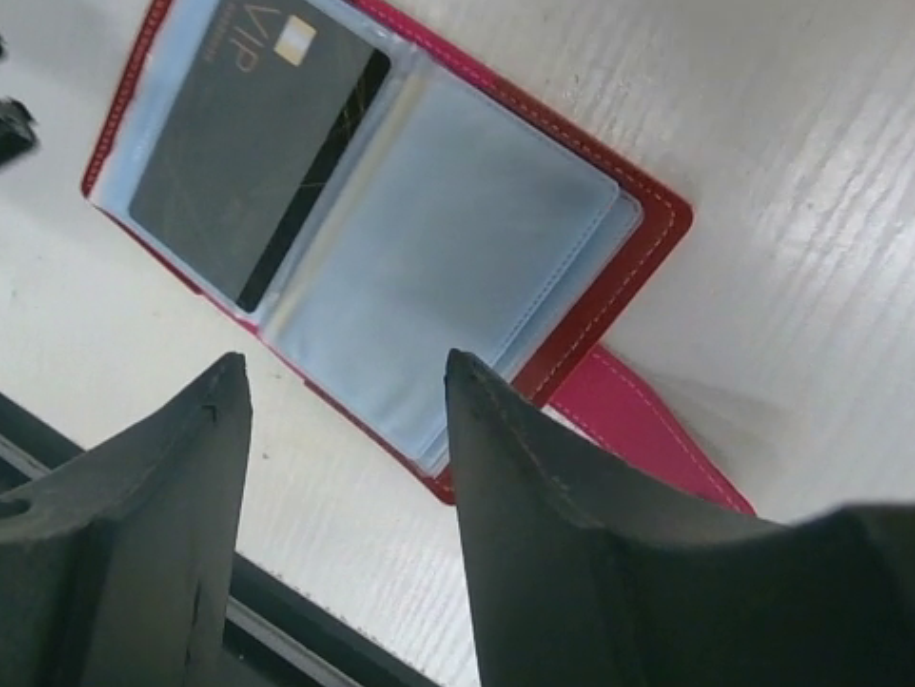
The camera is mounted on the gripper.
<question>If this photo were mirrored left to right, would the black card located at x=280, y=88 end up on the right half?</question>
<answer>Yes</answer>
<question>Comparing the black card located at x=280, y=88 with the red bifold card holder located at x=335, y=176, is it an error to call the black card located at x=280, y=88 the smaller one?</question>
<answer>No</answer>
